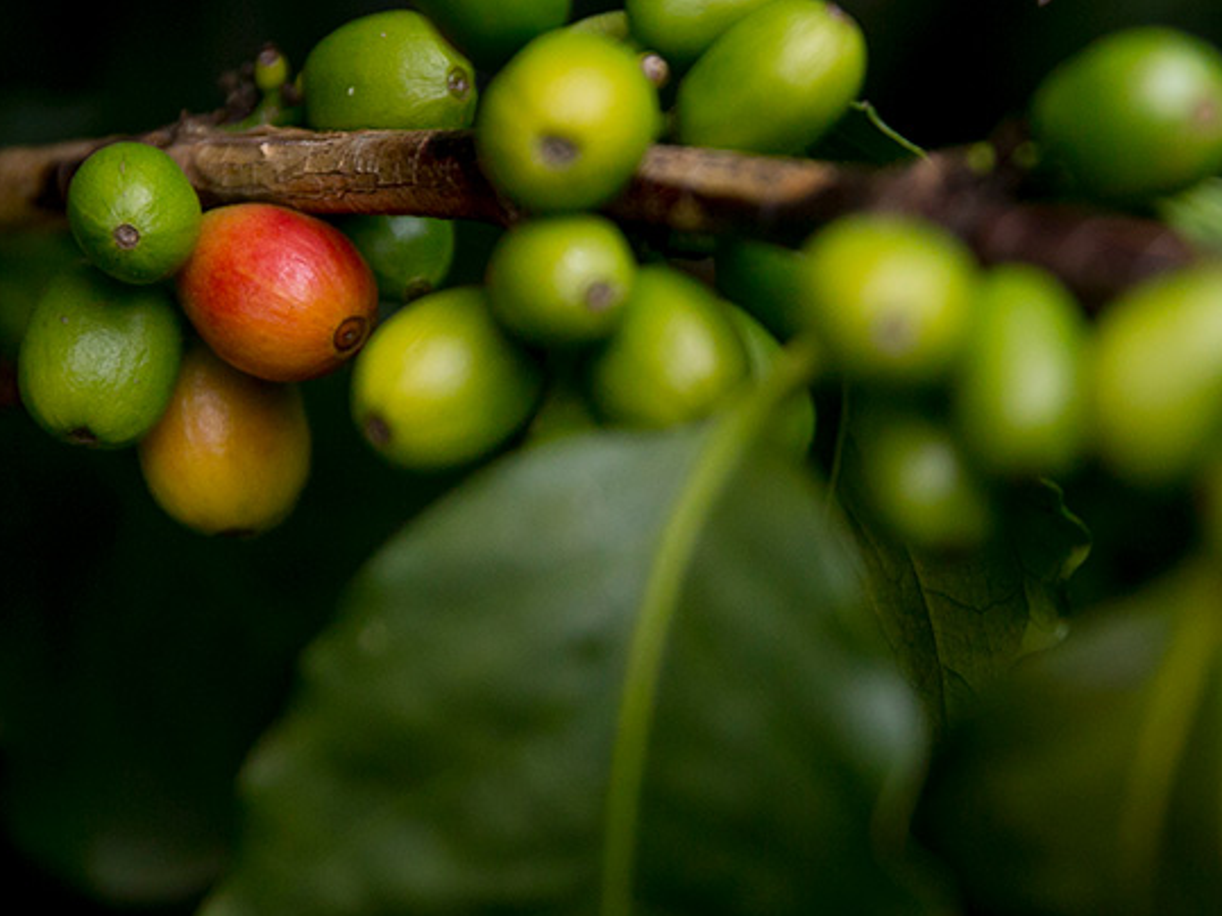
* **the orange-red coffee cherry at (275,291) z-depth:** 16.6 cm
* **range to the point at (1220,699):** 13.4 cm
* **depth at the point at (781,769):** 14.5 cm
* **camera-to-point at (549,91) distance:** 15.1 cm
* **the point at (547,688) observed depth:** 15.1 cm
